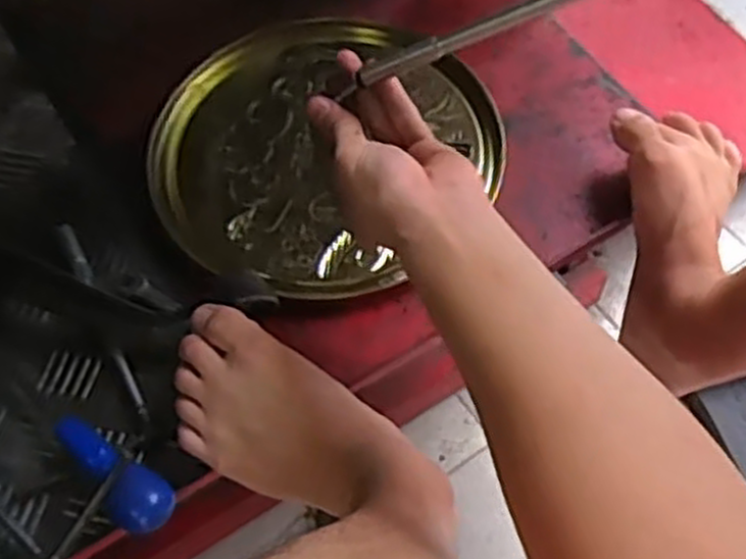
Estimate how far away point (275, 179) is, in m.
0.623
